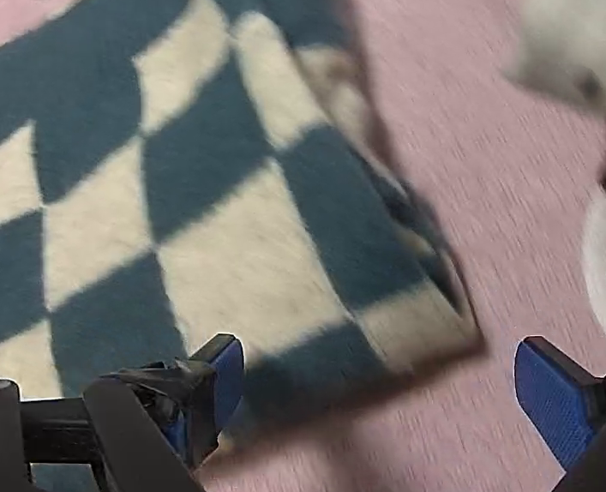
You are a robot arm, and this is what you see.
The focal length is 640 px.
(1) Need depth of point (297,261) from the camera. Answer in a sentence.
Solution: In this image, the depth of point (297,261) is roughly 16.6 cm.
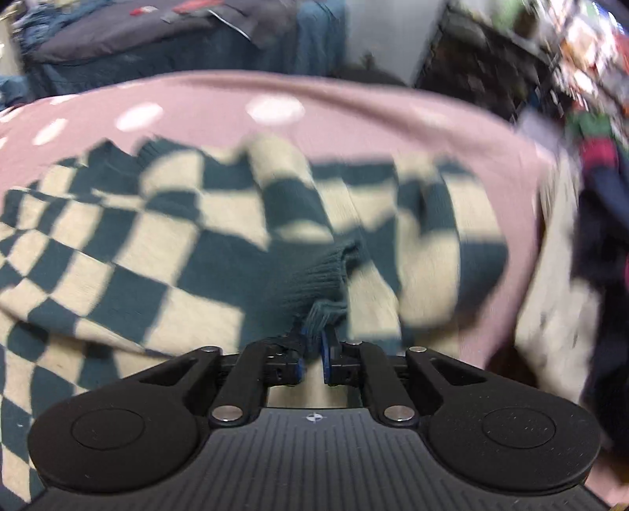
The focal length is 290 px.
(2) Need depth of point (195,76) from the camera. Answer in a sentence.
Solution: In this image, the depth of point (195,76) is roughly 34.3 cm.
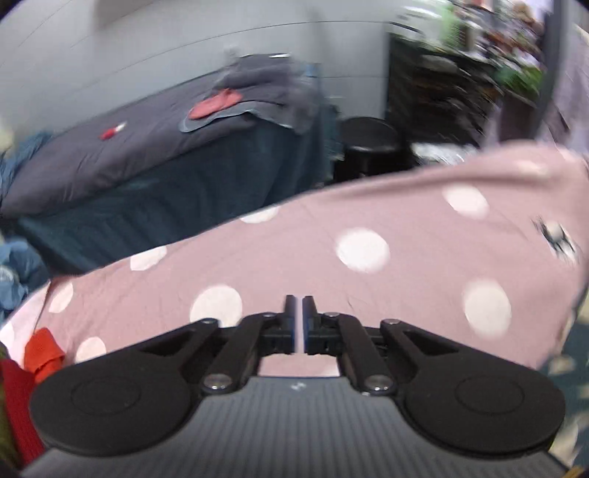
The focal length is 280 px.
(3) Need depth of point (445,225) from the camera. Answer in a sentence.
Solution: In this image, the depth of point (445,225) is roughly 36.2 cm.
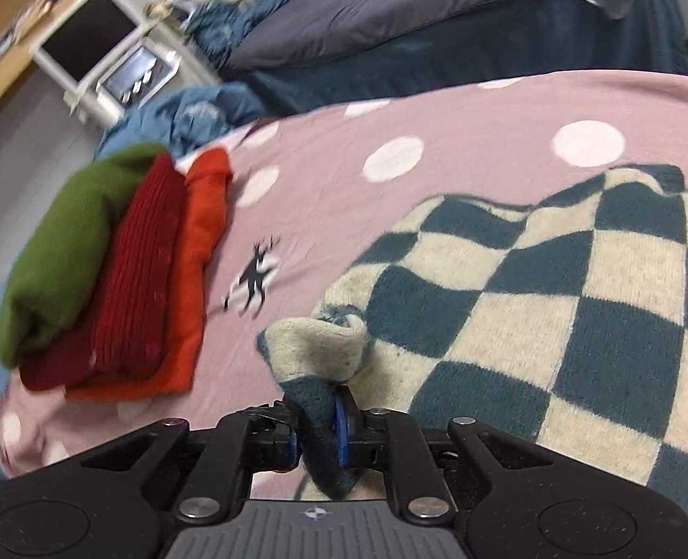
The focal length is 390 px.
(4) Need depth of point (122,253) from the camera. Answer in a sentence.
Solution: In this image, the depth of point (122,253) is roughly 32.0 cm.
